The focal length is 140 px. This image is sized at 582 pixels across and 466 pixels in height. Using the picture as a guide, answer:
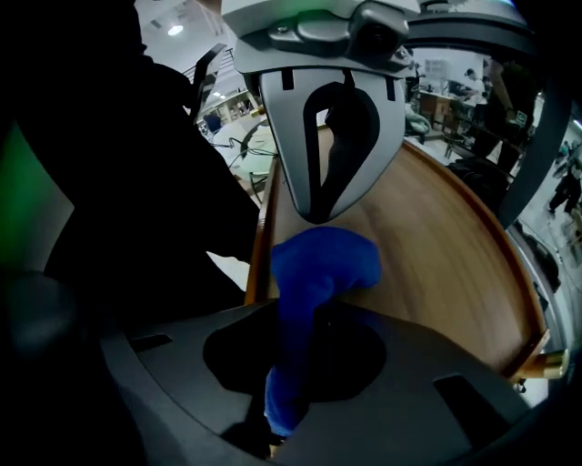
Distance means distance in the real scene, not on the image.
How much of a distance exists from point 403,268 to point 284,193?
19.5 centimetres

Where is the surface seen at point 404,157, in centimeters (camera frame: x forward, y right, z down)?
(19.3, 19.5, -13.5)

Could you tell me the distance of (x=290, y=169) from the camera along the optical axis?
0.081 meters

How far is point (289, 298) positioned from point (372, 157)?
4.19 inches

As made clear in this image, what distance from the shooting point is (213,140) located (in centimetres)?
123.1

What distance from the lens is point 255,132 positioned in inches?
35.00

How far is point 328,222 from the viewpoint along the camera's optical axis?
0.163 metres

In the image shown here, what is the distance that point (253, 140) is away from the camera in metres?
0.896

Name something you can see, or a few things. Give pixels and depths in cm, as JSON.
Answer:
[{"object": "cloth", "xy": [324, 258], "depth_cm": 9.6}]

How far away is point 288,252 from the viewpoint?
4.19 inches

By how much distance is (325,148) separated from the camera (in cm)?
30.3

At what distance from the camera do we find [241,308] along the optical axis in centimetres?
8.0

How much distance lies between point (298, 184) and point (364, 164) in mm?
45

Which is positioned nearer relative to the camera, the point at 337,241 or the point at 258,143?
the point at 337,241

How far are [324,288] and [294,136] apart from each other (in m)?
0.094

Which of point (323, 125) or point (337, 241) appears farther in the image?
point (323, 125)

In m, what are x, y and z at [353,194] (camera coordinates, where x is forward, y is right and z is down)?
(0.089, 0.039, -0.026)
